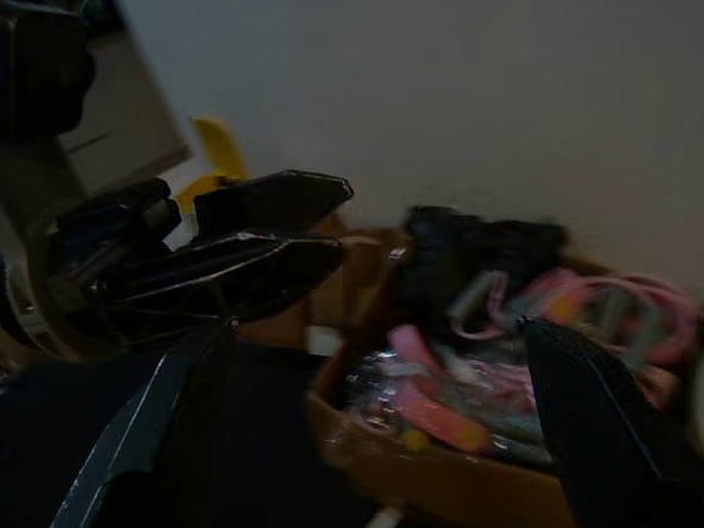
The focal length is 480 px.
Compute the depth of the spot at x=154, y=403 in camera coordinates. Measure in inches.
3 in.
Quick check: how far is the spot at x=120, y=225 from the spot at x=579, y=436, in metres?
0.14 m.
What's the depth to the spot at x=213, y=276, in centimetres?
14 cm.
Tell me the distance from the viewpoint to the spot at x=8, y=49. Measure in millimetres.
143 mm.
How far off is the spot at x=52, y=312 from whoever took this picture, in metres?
0.15 m.
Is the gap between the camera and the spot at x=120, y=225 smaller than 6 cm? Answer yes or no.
No.
